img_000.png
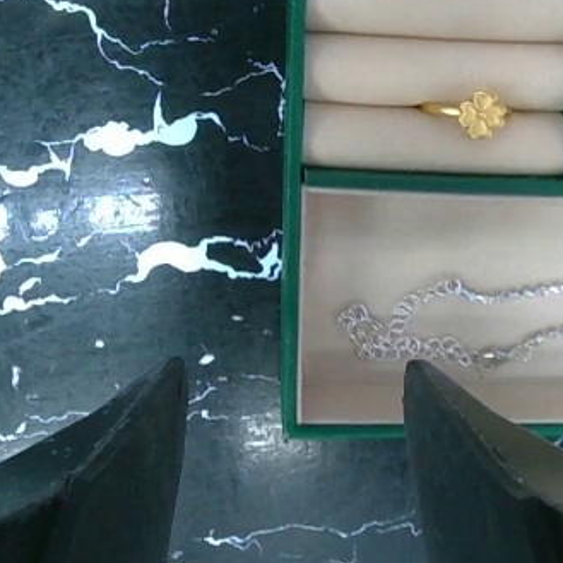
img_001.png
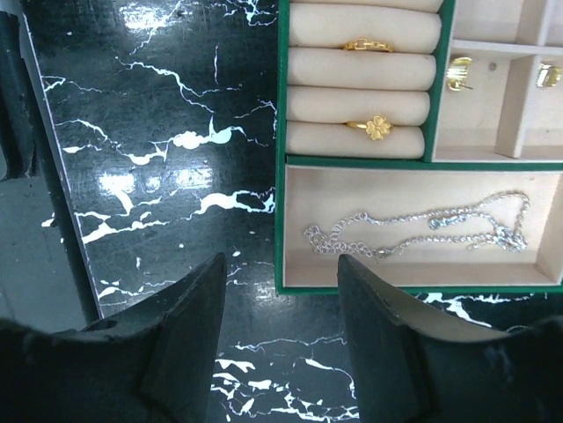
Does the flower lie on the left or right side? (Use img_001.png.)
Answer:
right
